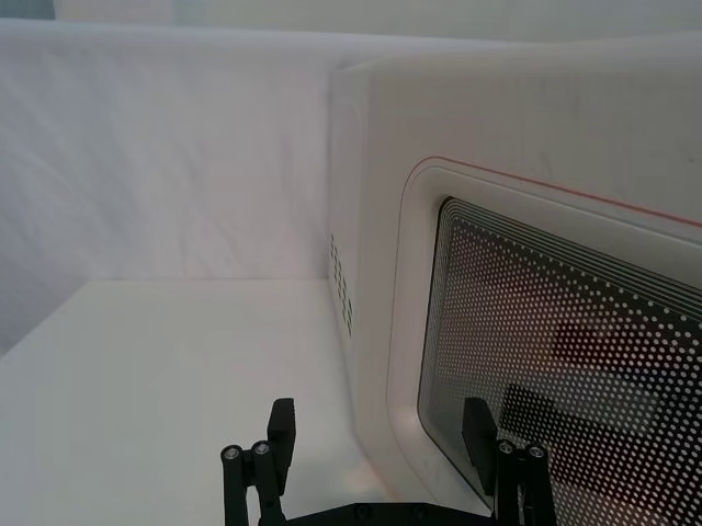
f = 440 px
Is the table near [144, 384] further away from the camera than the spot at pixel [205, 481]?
Yes

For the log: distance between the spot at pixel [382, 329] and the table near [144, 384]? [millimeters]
239 mm

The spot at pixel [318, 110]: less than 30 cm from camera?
No

